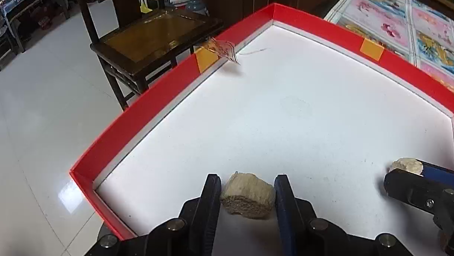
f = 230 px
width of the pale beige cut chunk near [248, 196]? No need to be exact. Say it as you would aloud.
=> twenty-seven millimetres
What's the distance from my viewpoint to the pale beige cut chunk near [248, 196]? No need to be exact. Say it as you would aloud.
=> one hundred seven millimetres
